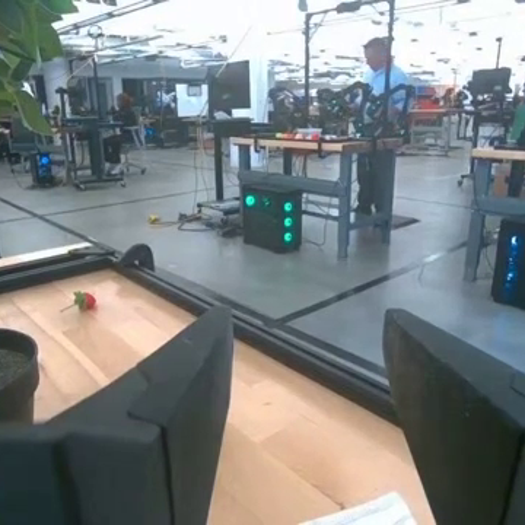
> Would the gripper have to move left or right to meet the black pot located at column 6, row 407?
left
> Question for the scene: gripper goes 9 cm ahead in its facing direction — is the black pot still beyond it? True or false?
true
> According to the camera on the gripper, do we move up or down to point at the black pot?
down
